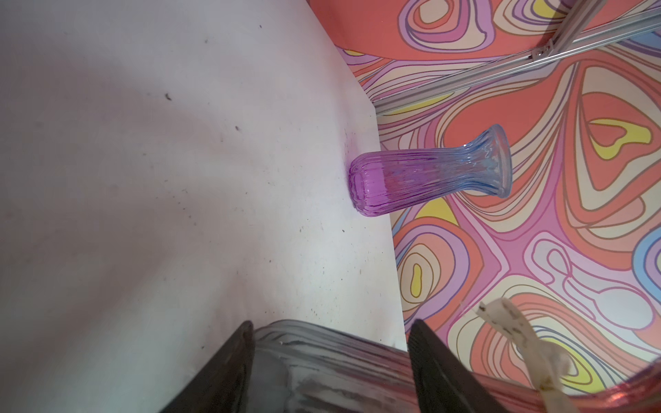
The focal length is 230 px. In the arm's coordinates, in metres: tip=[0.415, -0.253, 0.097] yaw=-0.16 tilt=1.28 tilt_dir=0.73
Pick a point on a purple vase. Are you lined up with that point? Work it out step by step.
Purple vase: at (396, 179)
Going straight down, the gripper lands at: (193, 328)
Gap right in the image ≈ 0.247 m
Gap up in the image ≈ 0.179 m
Image right, in the arm's axes = (cos(yaw), sin(yaw)) = (cos(-0.16), sin(-0.16)) = (0.987, -0.159)
Image up, in the arm's axes = (-sin(yaw), cos(yaw)) = (0.159, 0.987)
Move = gap right × image right + gap up × image up = 0.247 × (0.987, -0.159) + 0.179 × (0.159, 0.987) = (0.272, 0.137) m
Goal = tip + move = (0.415, -0.253) + (0.272, 0.137) = (0.687, -0.116) m
Length of the move = √(0.272² + 0.137²) = 0.305 m
Lined up (within 0.02 m)? 0.305 ≥ 0.02, so no
